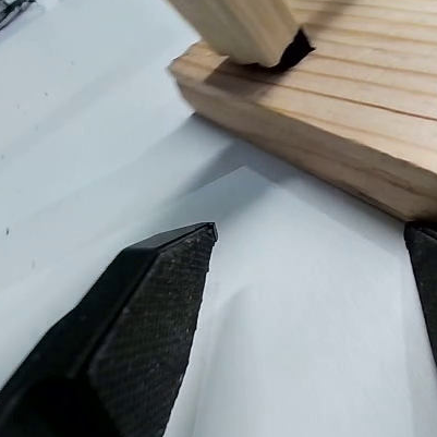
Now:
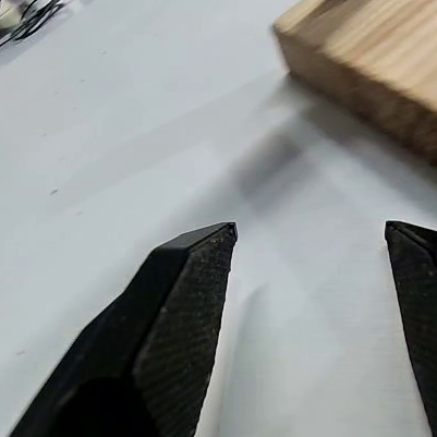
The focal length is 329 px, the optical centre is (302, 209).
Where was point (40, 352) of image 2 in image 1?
out of view
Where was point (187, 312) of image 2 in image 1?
on the gripper
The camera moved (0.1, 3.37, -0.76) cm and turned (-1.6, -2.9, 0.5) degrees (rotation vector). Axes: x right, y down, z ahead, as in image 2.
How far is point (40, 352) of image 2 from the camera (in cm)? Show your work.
In image 1: out of view, so can't triangulate
Estimated depth ~ 13.1 cm
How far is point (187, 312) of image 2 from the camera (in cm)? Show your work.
In image 1: it moves with the camera, so can't triangulate
Estimated depth ~ 6.7 cm
